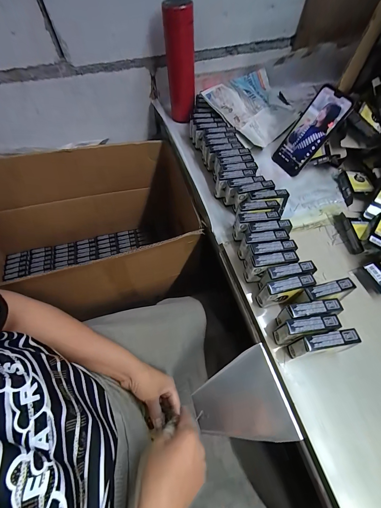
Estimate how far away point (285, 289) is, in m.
0.348
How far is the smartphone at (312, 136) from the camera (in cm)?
50.5
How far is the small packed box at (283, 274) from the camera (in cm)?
36.9
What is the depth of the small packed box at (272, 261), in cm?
38.0
